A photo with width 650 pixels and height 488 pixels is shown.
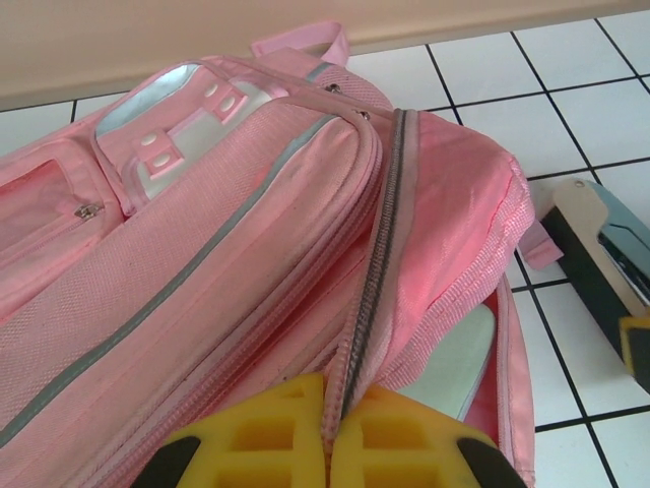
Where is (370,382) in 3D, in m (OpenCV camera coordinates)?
(0.009, 0.026, 0.077)

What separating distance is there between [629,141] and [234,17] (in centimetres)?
42.0

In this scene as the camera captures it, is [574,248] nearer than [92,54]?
Yes

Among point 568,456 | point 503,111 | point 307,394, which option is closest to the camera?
point 307,394

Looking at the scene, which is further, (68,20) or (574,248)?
(68,20)

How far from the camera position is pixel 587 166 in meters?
0.372

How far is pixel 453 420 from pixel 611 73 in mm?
500

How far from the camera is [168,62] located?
0.464 meters

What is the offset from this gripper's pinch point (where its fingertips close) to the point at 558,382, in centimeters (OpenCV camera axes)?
(17.0, 6.5, 19.6)

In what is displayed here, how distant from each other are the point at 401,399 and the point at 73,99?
51.3cm

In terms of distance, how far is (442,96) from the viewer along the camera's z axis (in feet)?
1.376

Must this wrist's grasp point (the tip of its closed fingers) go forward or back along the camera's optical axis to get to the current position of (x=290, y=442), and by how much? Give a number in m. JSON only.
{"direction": "back", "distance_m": 0.024}

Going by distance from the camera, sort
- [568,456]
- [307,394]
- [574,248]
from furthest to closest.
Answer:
[574,248], [568,456], [307,394]

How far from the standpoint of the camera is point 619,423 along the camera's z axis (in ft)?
0.907

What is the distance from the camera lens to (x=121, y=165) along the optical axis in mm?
283

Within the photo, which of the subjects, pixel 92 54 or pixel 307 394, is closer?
pixel 307 394

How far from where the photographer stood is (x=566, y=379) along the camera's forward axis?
0.953 feet

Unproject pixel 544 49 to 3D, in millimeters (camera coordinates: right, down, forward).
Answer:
(247, -219, 443)

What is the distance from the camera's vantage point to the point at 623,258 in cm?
28.9

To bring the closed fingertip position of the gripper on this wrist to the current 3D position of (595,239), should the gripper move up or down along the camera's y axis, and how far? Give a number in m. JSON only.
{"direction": "up", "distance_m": 0.039}

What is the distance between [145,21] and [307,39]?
6.83 inches

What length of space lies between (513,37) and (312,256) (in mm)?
457

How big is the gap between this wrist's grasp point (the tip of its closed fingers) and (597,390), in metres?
0.284

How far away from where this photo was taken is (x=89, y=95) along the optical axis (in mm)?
451

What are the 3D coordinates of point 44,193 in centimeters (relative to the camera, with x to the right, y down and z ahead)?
(-20.2, -3.8, 28.8)

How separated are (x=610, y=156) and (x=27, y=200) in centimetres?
49.6

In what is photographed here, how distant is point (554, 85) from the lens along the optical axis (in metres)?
0.418
